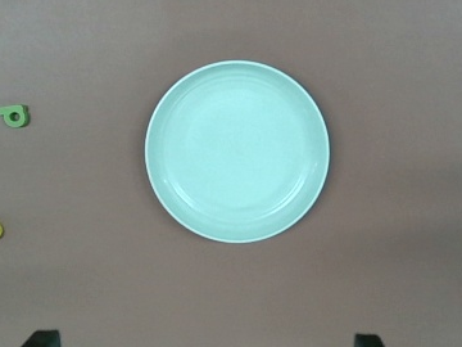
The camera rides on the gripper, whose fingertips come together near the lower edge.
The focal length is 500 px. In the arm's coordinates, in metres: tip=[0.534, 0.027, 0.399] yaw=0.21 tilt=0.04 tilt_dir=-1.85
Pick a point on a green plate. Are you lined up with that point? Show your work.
Green plate: pixel (236, 152)
Spot straight below the gripper: (238, 162)
Error right in the picture ≈ -0.002 m
Error up in the picture ≈ 0.012 m
Picture right, in the arm's axes = (cos(yaw), sin(yaw)) = (cos(0.21), sin(0.21)) = (0.978, 0.208)
Picture up, in the arm's axes = (-sin(yaw), cos(yaw)) = (-0.208, 0.978)
Move = error right × picture right + error up × picture up = -0.002 × (0.978, 0.208) + 0.012 × (-0.208, 0.978) = (-0.004, 0.011) m
Goal = tip + move = (0.534, 0.027) + (-0.004, 0.011) = (0.530, 0.038) m
Length of the move = √((-0.004)² + 0.011²) = 0.012 m
Lined up (within 0.02 m)? 0.012 < 0.02, so yes
